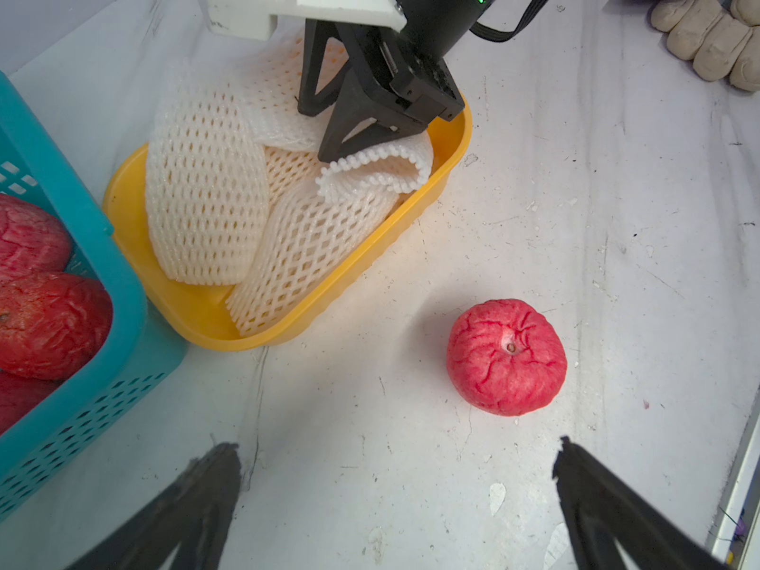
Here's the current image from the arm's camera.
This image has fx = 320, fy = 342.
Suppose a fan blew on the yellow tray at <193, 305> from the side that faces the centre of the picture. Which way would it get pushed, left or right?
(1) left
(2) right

1

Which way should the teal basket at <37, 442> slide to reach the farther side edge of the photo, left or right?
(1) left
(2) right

2

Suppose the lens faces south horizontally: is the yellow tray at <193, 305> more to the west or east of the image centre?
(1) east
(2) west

1

